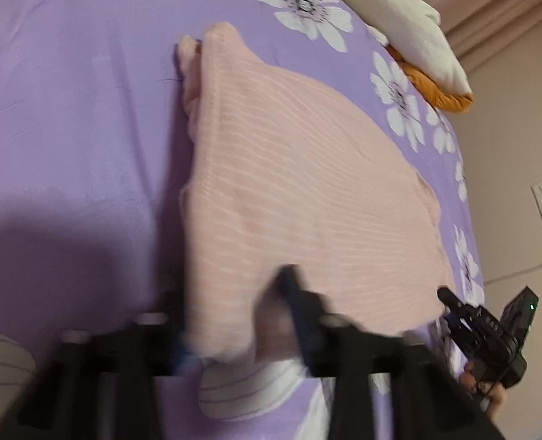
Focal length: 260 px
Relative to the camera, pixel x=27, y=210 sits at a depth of 2.7 inches.
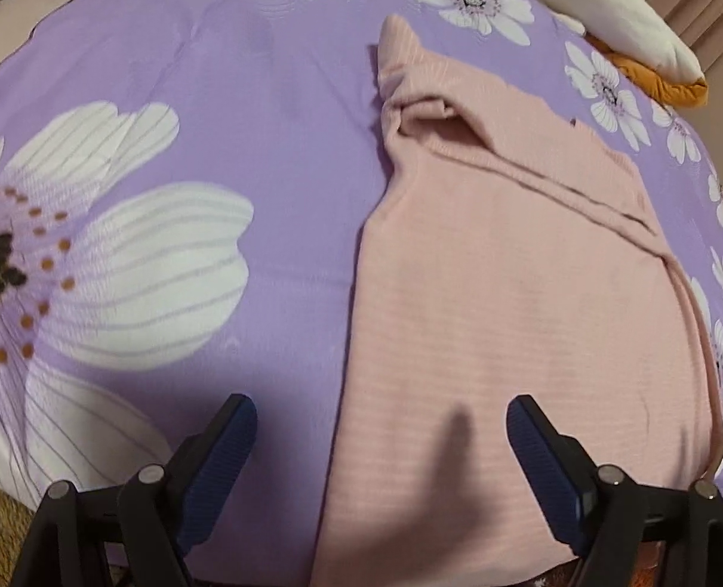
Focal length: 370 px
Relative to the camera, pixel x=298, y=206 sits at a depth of 6.2 inches.
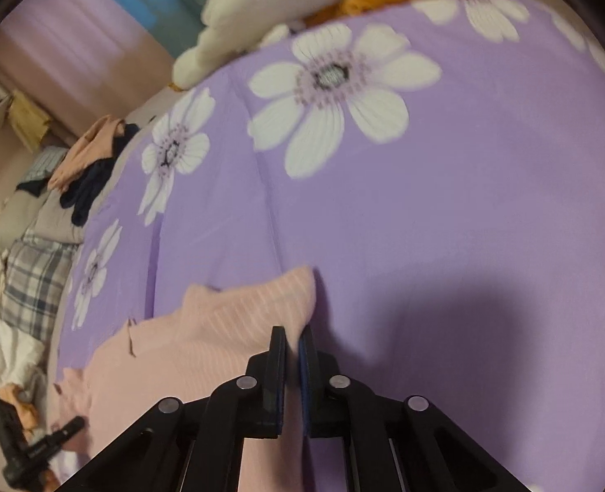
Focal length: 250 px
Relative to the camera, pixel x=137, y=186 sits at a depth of 17.5 inches.
